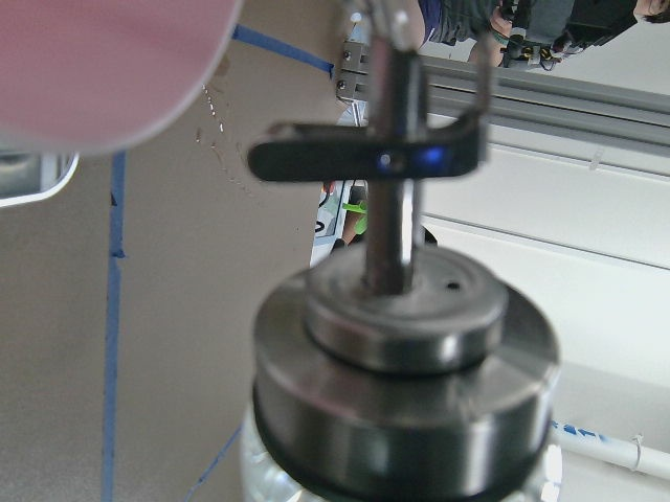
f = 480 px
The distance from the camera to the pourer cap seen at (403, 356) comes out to 12.1 centimetres.
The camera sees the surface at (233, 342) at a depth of 46.7 centimetres.
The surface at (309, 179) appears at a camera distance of 12.9 centimetres.
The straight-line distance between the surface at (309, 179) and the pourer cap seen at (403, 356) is 5.2 centimetres.
